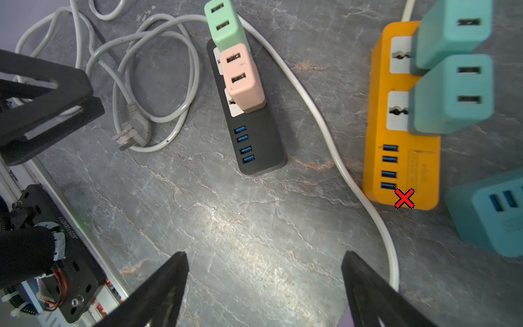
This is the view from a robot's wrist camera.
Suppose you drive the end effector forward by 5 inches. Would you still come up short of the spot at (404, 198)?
no
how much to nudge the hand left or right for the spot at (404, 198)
right: 4.8 inches
